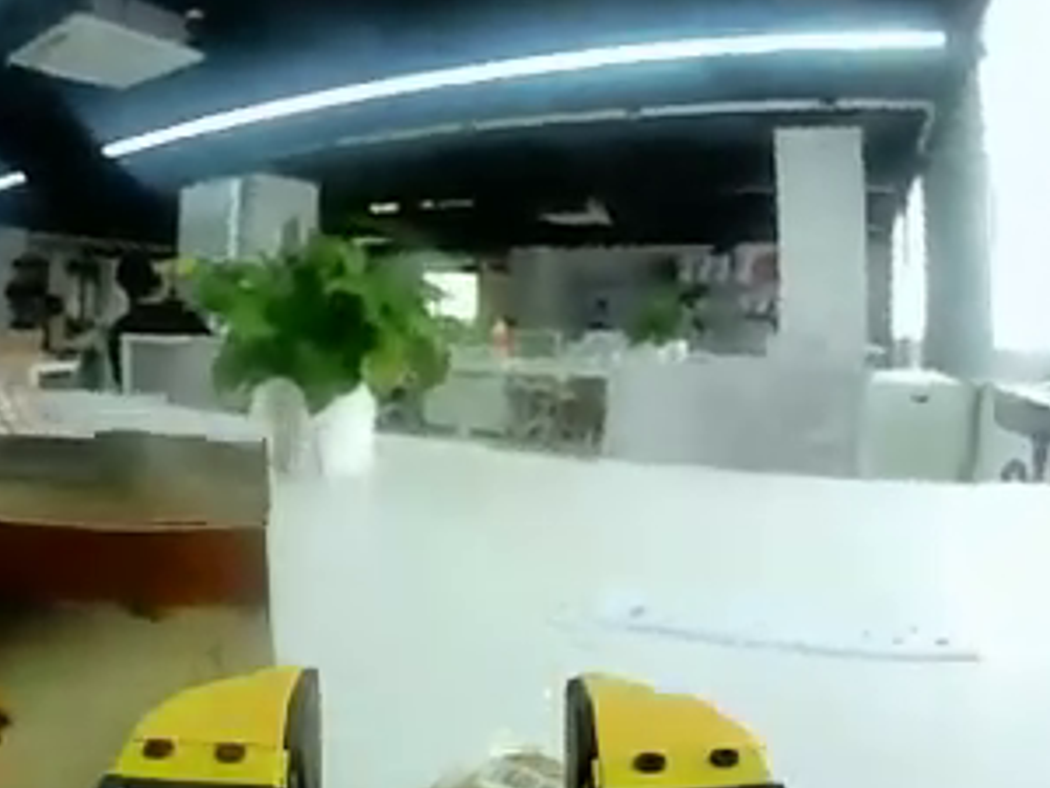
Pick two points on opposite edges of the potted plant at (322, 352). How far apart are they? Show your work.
Physical size ~ 28.4 cm
Opposite edges: (224, 388), (432, 313)
Apparent size = sqrt((432 - 224)**2 + (388 - 313)**2) = 221 px
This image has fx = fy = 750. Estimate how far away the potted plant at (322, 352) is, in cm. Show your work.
Depth = focal length * physical size / apparent size = 750 * 28.4 / 221 = 96.4 cm
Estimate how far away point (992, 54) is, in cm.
330.7
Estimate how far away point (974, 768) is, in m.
0.25
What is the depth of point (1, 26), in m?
3.49
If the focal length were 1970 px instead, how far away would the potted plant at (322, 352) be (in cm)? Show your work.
Depth = focal length * physical size / apparent size = 1970 * 28.4 / 221 = 253.2 cm
